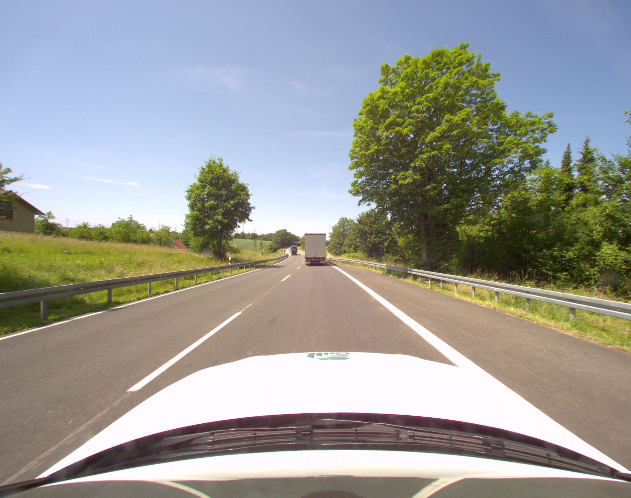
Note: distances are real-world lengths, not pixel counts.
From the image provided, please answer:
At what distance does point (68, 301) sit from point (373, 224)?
1236 inches

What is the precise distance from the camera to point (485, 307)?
7759 mm

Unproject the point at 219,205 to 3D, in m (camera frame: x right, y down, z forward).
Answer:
(-9.91, -4.37, 27.71)

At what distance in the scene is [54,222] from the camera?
209 ft

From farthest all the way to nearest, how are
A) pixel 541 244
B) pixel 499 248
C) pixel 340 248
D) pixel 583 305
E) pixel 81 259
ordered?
pixel 340 248 > pixel 499 248 > pixel 541 244 > pixel 81 259 > pixel 583 305

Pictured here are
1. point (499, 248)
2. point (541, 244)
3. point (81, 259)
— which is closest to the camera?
point (81, 259)

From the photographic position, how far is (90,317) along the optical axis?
253 inches

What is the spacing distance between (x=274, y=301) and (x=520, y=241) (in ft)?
58.5

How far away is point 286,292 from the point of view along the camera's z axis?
389 inches

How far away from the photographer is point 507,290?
8075mm

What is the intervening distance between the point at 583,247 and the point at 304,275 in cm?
1525

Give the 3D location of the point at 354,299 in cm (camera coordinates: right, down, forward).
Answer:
(121, 155, 818)

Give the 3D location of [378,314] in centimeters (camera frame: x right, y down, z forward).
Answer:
(146, 152, 611)

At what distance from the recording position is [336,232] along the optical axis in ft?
251

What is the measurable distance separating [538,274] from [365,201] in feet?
40.1

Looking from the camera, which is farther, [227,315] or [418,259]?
[418,259]

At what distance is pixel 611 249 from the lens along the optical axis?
10686 mm

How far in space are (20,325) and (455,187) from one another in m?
18.4

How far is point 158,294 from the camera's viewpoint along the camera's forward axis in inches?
392

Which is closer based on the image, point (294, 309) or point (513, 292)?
point (294, 309)

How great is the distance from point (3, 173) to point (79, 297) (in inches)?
210

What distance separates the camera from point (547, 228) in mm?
16830
